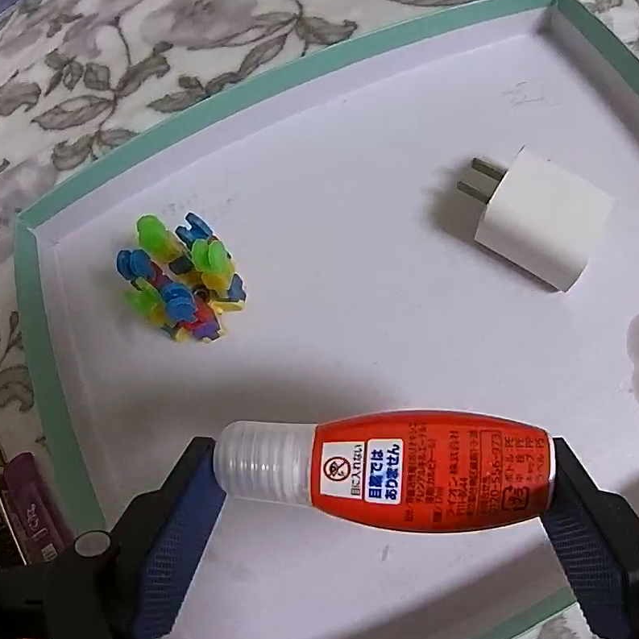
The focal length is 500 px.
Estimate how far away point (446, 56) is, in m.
0.221
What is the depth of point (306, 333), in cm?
18.6
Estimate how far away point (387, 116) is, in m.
0.212
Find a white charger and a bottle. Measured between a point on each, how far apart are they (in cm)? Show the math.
White charger: at (544, 217), depth: about 16.6 cm
Bottle: at (409, 472), depth: about 9.8 cm
Gap in the image plane: about 8.6 cm
Depth gap = 16.6 - 9.8 = 6.8 cm
Distance = sqrt(gap in the image plane^2 + depth gap^2) = sqrt(8.6^2 + 6.8^2) = 11.0 cm
